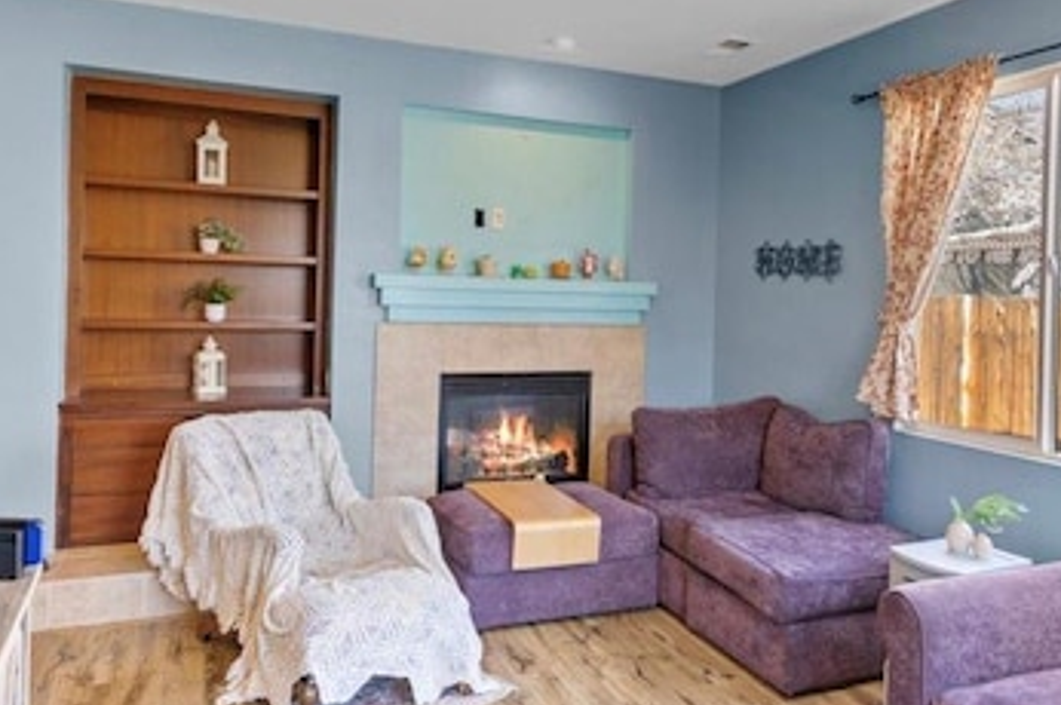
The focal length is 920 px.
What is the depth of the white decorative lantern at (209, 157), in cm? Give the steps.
Endpoints: (211, 120), (211, 186)
True span ≈ 32.3 cm
Span in the image = 186 − 120 = 66 px
Depth = focal length × true span / span in the image = 920 × 32.3 / 66 = 450.2 cm
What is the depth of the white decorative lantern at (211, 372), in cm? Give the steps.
Endpoints: (209, 335), (209, 401)
True span ≈ 32.3 cm
Span in the image = 401 − 335 = 66 px
Depth = focal length × true span / span in the image = 920 × 32.3 / 66 = 450.2 cm
